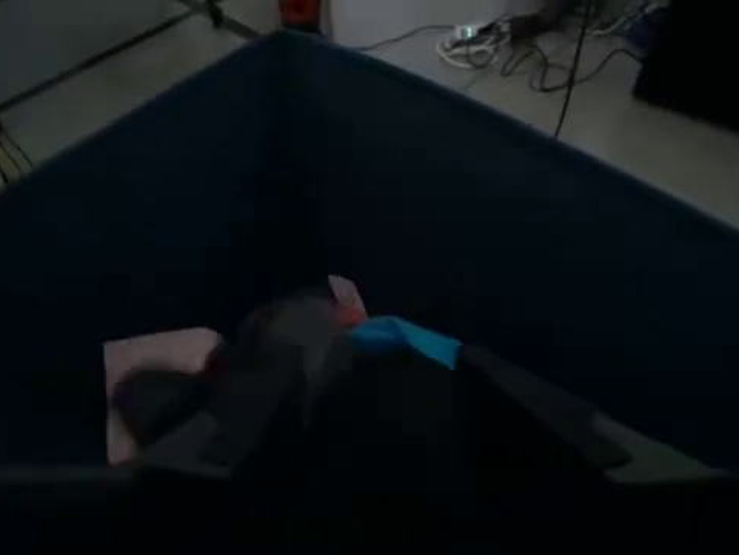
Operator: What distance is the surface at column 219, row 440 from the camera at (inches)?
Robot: 2.5
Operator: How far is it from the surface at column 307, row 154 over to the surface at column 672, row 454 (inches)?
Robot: 11.3
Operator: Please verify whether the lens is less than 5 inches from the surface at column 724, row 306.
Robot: Nope
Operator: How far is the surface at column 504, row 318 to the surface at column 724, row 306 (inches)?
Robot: 4.0
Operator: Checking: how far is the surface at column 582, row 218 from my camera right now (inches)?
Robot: 8.8
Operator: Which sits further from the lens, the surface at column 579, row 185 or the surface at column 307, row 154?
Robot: surface at column 307, row 154
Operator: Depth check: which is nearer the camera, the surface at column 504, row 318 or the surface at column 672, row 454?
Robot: surface at column 672, row 454
